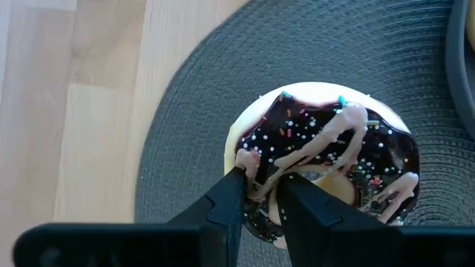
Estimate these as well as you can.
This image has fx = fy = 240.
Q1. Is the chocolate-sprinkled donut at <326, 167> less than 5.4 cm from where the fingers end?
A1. Yes

